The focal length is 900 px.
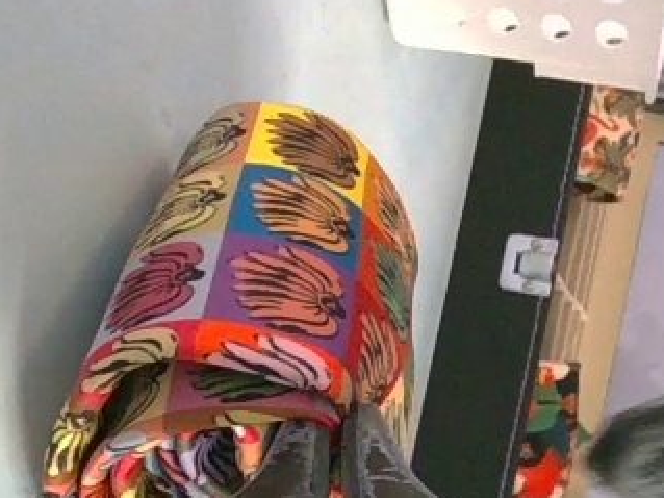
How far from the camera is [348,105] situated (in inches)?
10.71

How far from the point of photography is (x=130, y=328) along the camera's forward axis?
0.452 ft

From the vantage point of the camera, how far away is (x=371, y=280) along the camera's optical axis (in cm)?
15.2

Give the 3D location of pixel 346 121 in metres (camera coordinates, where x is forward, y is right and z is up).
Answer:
(0.274, 0.005, 0.038)

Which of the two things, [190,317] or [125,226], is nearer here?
[190,317]

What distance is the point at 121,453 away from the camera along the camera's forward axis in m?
0.135

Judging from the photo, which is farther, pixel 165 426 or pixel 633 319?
pixel 633 319

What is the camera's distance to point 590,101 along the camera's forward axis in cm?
42.3

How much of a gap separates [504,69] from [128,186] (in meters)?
0.301

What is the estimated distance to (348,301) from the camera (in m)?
0.143

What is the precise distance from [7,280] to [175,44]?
62 mm

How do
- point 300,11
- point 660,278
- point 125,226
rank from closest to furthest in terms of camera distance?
point 125,226
point 300,11
point 660,278

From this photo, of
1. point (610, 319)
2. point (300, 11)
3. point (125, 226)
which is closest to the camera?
point (125, 226)

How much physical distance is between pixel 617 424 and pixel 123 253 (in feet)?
0.328

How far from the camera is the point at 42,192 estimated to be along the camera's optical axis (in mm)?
150

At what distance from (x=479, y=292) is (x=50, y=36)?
11.92 inches

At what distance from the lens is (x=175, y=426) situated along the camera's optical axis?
132 millimetres

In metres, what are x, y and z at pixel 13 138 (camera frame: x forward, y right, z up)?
(0.142, -0.049, 0.017)

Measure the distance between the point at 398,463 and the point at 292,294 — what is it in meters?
0.037

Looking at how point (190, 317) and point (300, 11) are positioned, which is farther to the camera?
point (300, 11)

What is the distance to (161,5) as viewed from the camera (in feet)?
0.573

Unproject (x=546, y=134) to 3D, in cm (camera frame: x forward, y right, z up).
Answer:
(42.4, 10.1, 5.3)

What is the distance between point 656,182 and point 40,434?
2.024 ft
